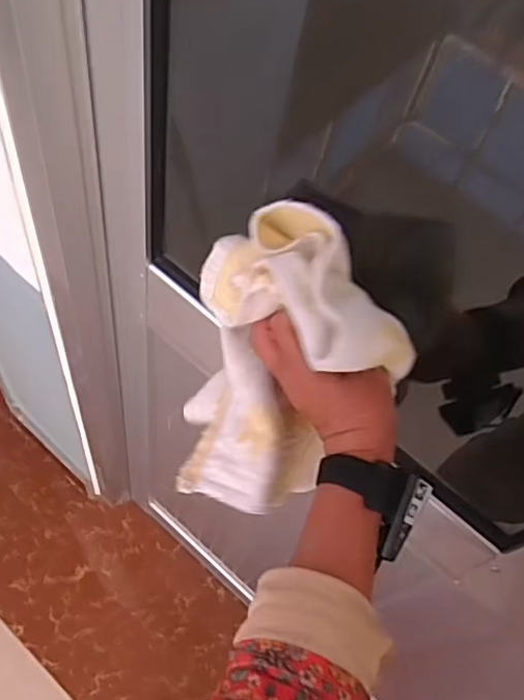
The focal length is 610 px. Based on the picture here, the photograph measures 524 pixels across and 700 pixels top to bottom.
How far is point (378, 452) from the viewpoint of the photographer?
41.4cm

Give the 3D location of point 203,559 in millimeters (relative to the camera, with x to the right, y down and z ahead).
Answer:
(-119, 432, 1211)

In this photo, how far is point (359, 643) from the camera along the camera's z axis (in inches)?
13.86

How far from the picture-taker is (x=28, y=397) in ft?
3.844

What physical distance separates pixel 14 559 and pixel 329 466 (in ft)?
3.242

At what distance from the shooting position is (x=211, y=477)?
1.624 feet

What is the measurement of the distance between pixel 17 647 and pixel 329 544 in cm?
97.8

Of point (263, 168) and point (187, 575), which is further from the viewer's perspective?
point (263, 168)

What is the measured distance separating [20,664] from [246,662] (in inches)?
38.18

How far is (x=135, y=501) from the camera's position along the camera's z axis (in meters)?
1.245

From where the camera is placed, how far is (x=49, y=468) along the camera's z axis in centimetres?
127.8

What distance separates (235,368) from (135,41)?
23.9 cm

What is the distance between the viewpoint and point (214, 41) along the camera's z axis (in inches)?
51.45

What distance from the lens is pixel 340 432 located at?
0.421 meters

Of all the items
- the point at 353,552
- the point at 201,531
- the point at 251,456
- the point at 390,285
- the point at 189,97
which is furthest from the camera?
the point at 189,97

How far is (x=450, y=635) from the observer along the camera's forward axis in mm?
1200

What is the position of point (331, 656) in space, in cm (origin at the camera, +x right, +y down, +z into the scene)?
(4.0, 17.7, 33.7)

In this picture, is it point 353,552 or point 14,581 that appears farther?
point 14,581

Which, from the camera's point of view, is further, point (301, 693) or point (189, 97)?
point (189, 97)

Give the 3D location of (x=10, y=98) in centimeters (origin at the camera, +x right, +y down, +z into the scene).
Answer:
(-18.9, -18.8, 46.7)

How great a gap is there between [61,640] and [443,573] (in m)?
0.777

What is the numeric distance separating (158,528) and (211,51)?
1.003 meters

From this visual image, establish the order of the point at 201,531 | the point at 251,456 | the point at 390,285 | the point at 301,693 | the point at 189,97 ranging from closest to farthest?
the point at 301,693 < the point at 390,285 < the point at 251,456 < the point at 201,531 < the point at 189,97
